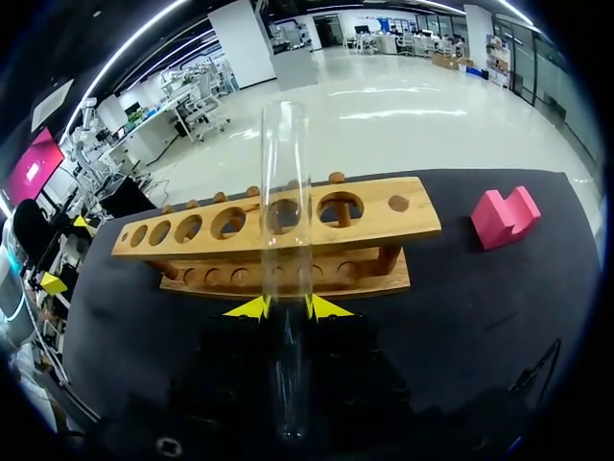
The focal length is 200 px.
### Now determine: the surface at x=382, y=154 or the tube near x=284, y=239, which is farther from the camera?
the surface at x=382, y=154

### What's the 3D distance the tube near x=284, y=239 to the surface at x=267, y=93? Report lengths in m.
4.03 m

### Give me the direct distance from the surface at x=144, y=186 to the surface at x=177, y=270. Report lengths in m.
3.00 m

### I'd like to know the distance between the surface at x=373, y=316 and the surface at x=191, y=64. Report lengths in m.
6.69 m

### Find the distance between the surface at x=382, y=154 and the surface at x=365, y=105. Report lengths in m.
1.08 m

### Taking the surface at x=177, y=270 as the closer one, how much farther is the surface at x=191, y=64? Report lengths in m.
3.70 m

